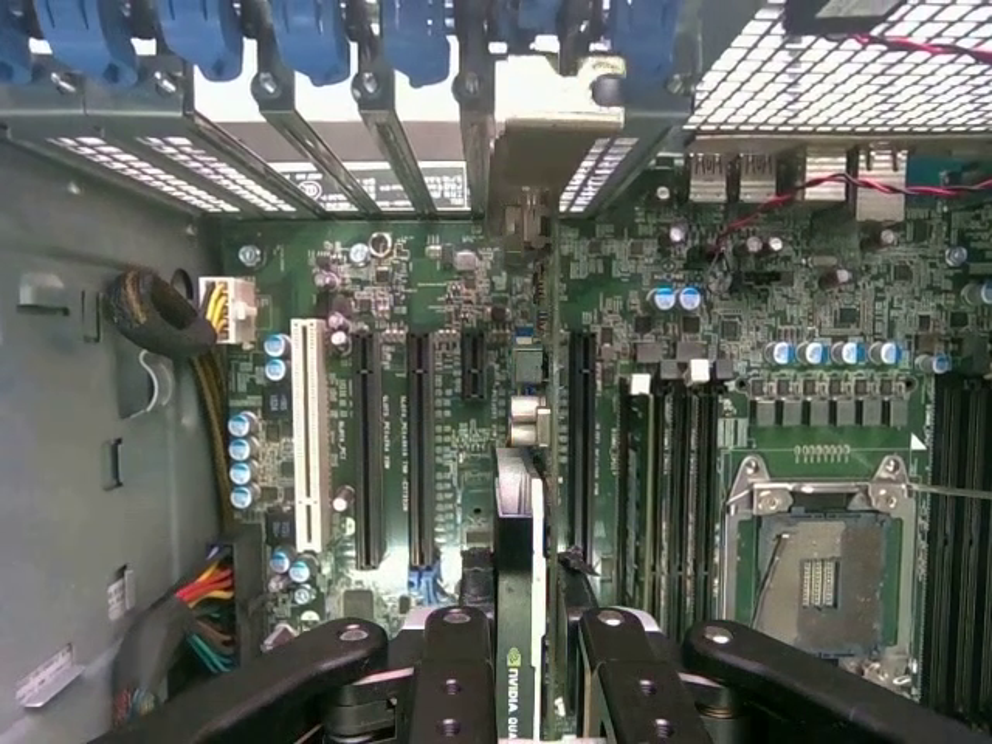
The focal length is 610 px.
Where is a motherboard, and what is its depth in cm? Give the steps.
Location: (721, 396)
Endpoints: (231, 390), (940, 448)
Size in pixels = √((940 − 231)² + (448 − 390)²) = 711 px
Actual size ≈ 27.8 cm
Depth = focal length × actual size / size in pixels = 610 × 27.8 / 711 = 23.9 cm
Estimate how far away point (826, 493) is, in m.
0.238
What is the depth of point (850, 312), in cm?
23.4
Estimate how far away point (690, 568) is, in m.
0.239
